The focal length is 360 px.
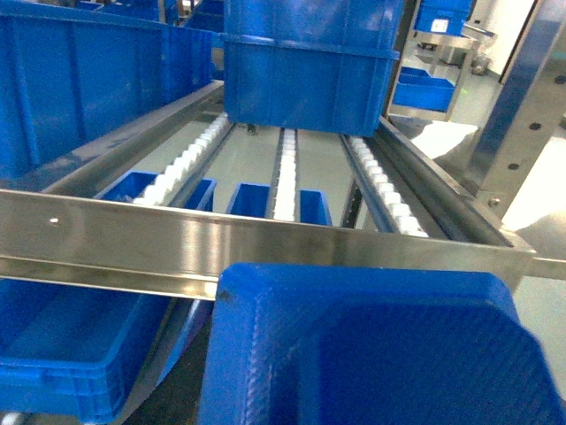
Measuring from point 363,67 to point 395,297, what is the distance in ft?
2.296

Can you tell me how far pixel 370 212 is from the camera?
512 millimetres

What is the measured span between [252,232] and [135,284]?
125mm

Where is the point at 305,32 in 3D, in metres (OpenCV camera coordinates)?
(0.027, -0.356, 0.667)

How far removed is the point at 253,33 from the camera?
673 millimetres

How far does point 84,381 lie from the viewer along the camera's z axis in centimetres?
59.4

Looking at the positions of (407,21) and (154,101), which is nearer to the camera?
(154,101)

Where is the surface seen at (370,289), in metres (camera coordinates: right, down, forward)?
(0.016, 0.013, 0.070)

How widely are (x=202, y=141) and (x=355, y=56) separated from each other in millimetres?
338

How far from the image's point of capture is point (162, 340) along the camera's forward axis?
85.0 cm

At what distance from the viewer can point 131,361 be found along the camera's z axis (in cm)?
71.3

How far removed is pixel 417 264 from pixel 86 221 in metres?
0.294

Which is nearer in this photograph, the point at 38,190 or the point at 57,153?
the point at 38,190

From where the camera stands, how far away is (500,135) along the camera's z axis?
15.83 inches

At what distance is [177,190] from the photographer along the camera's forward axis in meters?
0.448

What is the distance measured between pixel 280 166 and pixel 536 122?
12.57 inches

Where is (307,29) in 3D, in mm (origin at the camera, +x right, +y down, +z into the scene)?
(30, -359, 665)

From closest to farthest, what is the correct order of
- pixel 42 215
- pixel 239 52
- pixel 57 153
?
pixel 42 215 < pixel 57 153 < pixel 239 52

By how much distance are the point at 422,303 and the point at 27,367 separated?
729 mm

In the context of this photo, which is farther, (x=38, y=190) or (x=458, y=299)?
(x=38, y=190)

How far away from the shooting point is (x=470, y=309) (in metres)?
0.065

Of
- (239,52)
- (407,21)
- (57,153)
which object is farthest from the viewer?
(407,21)

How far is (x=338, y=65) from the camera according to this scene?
26.98 inches
